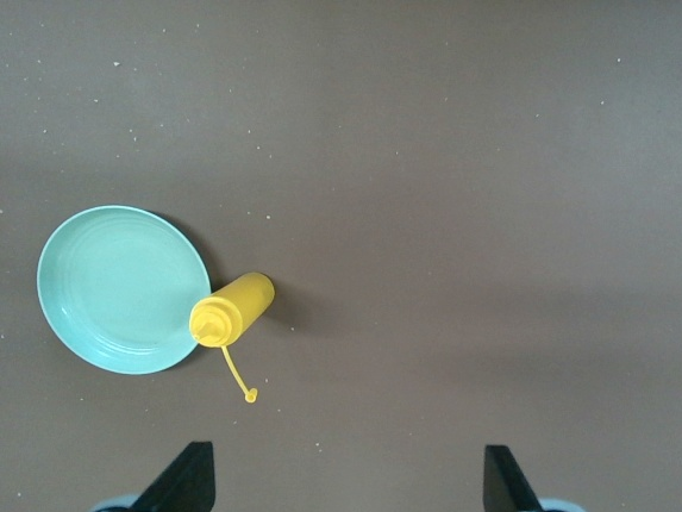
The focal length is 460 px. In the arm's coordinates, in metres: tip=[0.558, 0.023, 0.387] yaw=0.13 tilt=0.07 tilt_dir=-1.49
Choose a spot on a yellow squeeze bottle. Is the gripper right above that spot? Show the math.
Yellow squeeze bottle: at (226, 312)
Spot straight below the gripper: (372, 276)
Error right in the picture ≈ -0.127 m
Error up in the picture ≈ -0.007 m
Picture right, in the arm's axes = (cos(yaw), sin(yaw)) = (cos(0.13), sin(0.13)) = (0.992, 0.130)
Picture up, in the arm's axes = (-sin(yaw), cos(yaw)) = (-0.130, 0.992)
Move = error right * picture right + error up * picture up = -0.127 * (0.992, 0.130) + (-0.007) * (-0.130, 0.992) = (-0.125, -0.023) m
New position = tip + move = (0.558, 0.023) + (-0.125, -0.023) = (0.433, 0.000) m
Distance to move = sqrt((-0.125)^2 + (-0.023)^2) = 0.127 m
Lined up (within 0.02 m)? 0.127 >= 0.02, so no
